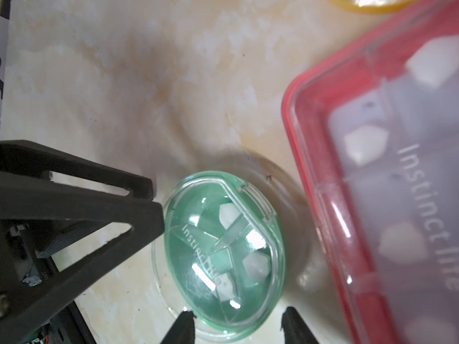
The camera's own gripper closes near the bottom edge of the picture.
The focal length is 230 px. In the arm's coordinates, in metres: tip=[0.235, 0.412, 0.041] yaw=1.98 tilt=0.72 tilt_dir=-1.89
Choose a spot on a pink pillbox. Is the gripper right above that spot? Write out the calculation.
Pink pillbox: pixel (431, 208)
Where the gripper would land: (256, 313)
Error right in the picture ~ 0.064 m
Error up in the picture ~ 0.046 m
Picture right, in the arm's axes = (cos(yaw), sin(yaw)) = (cos(1.98), sin(1.98)) = (-0.398, 0.917)
Picture up, in the arm's axes = (-sin(yaw), cos(yaw)) = (-0.917, -0.398)
Move = error right * picture right + error up * picture up = 0.064 * (-0.398, 0.917) + 0.046 * (-0.917, -0.398) = (-0.068, 0.040) m
Target = tip + move = (0.235, 0.412) + (-0.068, 0.040) = (0.167, 0.452) m
Distance to move = sqrt((-0.068)**2 + 0.040**2) = 0.079 m
Lined up (within 0.02 m)? 0.079 >= 0.02, so no
